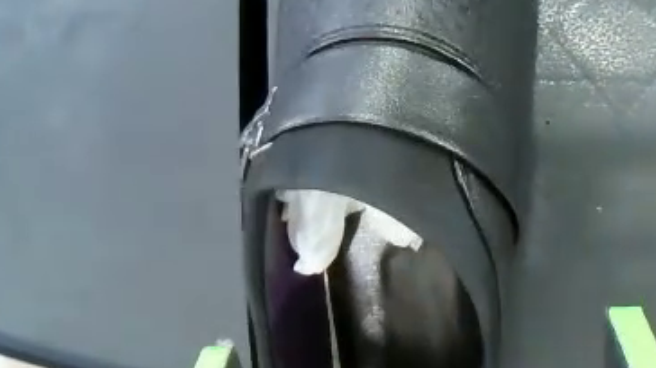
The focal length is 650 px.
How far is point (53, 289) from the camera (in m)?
0.287
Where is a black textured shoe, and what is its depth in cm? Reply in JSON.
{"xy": [399, 109], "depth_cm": 14.6}
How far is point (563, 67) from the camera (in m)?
0.226
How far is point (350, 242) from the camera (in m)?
0.215
